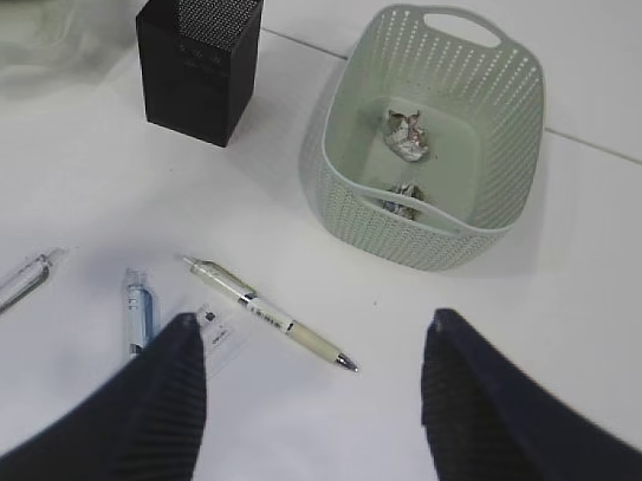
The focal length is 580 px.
Depth check: is pixel (x=134, y=73) in front of pixel (x=149, y=18) from the camera's point of view?
No.

Depth check: is pixel (x=468, y=272) in front of pixel (x=86, y=310) from the camera's point of view?
No.

So how far is pixel (x=134, y=73) from pixel (x=639, y=382), in cm?
About 48 centimeters apart.

How far into the scene is pixel (x=155, y=24), counting from the camera, in cm?
Somewhere near 44 centimeters.

Find the distance between pixel (x=639, y=382) and the camera. [cm]
44 centimeters from the camera.

